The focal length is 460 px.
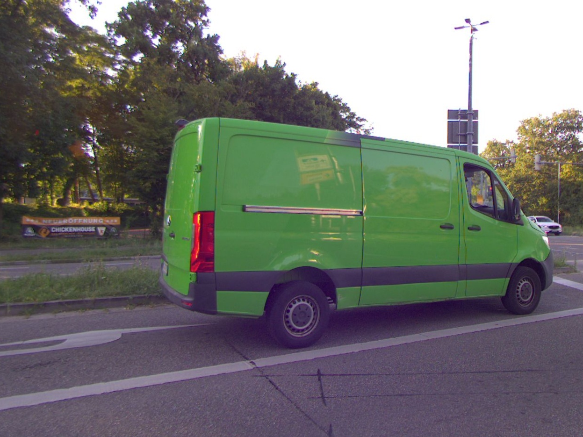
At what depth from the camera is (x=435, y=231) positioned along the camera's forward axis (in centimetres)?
579

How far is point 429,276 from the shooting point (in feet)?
18.4

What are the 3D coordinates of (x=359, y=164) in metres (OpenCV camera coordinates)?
(0.80, -0.61, 5.33)

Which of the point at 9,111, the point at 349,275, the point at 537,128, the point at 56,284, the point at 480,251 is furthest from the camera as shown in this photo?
the point at 537,128

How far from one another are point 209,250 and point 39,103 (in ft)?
76.3

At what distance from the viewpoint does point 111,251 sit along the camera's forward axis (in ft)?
57.1

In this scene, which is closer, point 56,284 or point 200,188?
point 200,188

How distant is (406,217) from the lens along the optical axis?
5.55 m

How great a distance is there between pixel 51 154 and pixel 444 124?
935 inches

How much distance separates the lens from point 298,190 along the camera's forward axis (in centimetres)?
497

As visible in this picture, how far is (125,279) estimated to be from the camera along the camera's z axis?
25.2 feet

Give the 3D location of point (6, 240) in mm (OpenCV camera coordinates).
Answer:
(-11424, 862, 20286)

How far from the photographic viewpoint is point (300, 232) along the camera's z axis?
4.95m

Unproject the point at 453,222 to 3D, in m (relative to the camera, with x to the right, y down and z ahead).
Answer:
(2.13, 0.05, 5.85)

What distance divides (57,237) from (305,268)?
18744 millimetres

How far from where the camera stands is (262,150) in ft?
15.9

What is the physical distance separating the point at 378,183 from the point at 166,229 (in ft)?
7.93

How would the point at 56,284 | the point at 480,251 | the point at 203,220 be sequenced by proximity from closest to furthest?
the point at 203,220, the point at 480,251, the point at 56,284

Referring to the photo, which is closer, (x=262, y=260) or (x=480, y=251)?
(x=262, y=260)

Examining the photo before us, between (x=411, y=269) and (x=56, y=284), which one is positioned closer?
(x=411, y=269)

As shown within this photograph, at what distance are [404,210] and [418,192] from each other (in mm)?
329

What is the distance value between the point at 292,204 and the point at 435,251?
208cm

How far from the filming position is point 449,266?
580 centimetres
